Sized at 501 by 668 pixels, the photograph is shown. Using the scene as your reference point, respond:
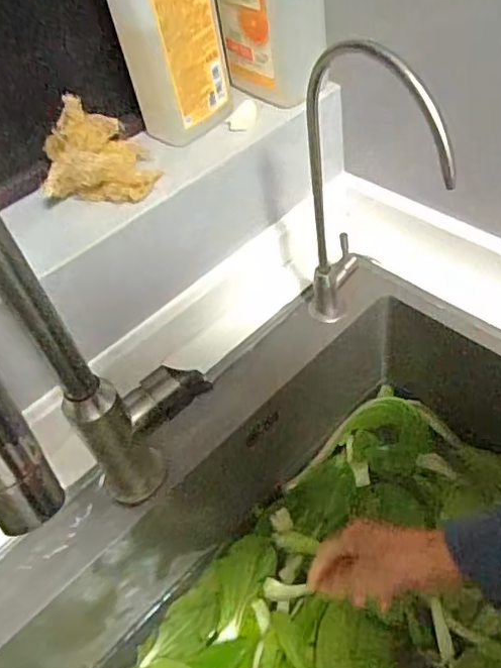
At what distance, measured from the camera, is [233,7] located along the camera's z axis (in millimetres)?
546

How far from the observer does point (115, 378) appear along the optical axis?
57.1 centimetres

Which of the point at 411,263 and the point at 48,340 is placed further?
the point at 411,263

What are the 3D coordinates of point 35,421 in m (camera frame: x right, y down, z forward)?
(-0.182, 0.074, 0.530)

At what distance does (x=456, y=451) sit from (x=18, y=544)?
0.440m

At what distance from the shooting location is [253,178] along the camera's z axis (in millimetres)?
603

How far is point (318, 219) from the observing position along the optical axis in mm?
551

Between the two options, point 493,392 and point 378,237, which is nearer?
point 493,392

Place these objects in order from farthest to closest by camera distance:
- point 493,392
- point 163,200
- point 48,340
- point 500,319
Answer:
point 500,319, point 493,392, point 163,200, point 48,340

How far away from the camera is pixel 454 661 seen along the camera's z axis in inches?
20.83

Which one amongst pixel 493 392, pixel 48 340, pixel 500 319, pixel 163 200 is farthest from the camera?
pixel 500 319

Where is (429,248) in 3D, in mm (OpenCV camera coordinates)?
(204, -97, 654)

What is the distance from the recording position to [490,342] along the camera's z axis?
0.564 m

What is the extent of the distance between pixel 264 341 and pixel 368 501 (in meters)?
0.205

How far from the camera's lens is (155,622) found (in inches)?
23.57

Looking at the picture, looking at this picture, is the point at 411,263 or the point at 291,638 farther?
the point at 411,263

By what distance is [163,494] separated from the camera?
0.543 meters

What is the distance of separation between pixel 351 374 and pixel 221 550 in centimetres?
23.2

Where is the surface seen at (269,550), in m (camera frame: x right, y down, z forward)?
(0.021, 0.220, 0.617)

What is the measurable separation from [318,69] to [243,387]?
0.308 metres

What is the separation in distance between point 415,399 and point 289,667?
1.020 feet

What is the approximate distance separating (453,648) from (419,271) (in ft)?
1.271

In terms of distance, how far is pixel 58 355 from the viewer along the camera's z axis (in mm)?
402
